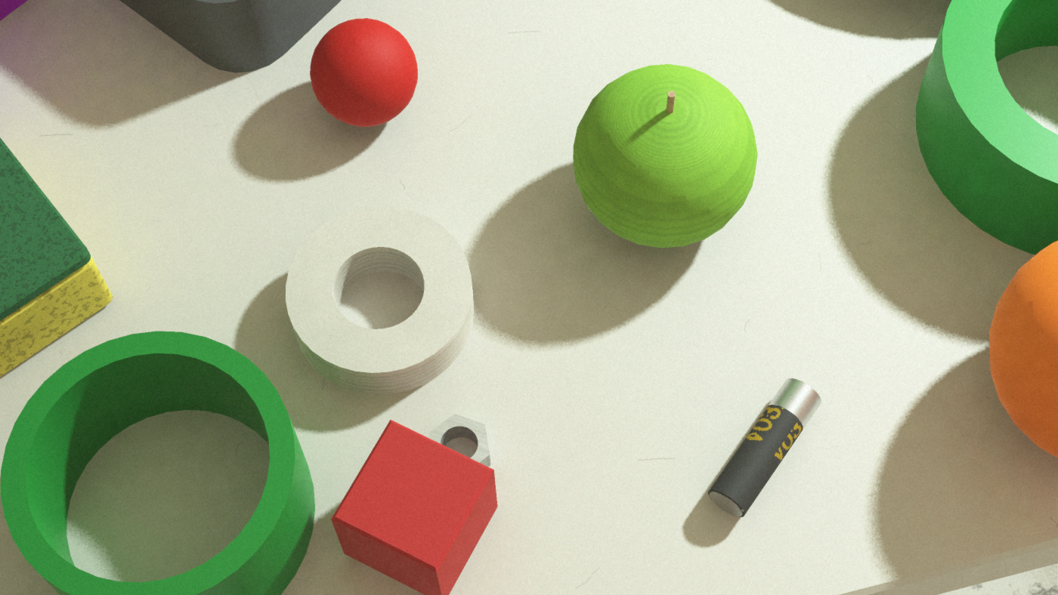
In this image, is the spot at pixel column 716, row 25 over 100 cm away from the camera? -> no
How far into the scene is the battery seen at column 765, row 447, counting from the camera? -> The depth is 55.2 cm.
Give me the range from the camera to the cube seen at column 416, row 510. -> Around 52.0 cm.
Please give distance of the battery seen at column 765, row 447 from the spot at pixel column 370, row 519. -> It's about 13.4 cm.
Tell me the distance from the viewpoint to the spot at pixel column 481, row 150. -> The spot at pixel column 481, row 150 sits about 62.2 cm away.
